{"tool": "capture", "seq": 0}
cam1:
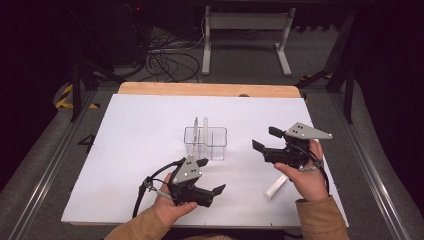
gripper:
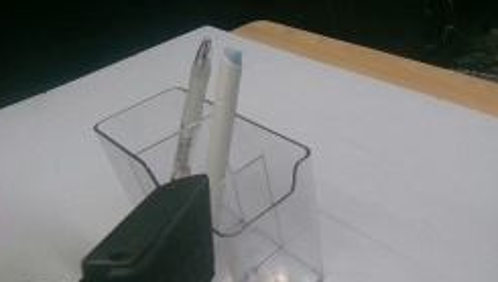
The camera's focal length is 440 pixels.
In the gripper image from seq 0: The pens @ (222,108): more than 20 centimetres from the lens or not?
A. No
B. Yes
B

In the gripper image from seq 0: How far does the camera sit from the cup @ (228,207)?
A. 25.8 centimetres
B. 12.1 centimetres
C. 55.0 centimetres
A

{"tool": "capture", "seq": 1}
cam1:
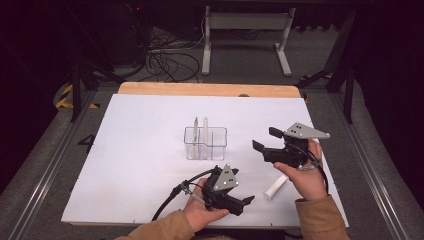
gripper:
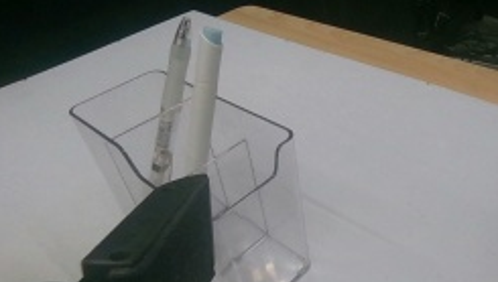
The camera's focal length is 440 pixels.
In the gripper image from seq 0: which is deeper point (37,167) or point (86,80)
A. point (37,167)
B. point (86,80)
B

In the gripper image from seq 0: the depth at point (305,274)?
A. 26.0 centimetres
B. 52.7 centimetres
A

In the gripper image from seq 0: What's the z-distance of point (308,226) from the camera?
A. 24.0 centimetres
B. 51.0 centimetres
A

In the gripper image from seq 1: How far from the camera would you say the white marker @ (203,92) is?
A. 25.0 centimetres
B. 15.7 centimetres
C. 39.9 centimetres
A

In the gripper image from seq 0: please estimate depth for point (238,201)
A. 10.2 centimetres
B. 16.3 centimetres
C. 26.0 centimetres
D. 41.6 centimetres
C

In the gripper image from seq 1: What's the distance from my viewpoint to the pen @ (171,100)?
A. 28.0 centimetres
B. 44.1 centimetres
A

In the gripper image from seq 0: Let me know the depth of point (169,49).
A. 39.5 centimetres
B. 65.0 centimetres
B

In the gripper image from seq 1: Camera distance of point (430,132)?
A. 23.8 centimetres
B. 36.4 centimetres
B

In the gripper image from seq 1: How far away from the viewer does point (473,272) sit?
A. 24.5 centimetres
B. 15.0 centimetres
A

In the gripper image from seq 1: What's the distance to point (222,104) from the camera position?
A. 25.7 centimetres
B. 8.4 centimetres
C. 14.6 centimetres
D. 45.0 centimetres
A

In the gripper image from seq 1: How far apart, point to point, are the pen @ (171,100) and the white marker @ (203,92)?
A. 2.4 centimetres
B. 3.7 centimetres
B

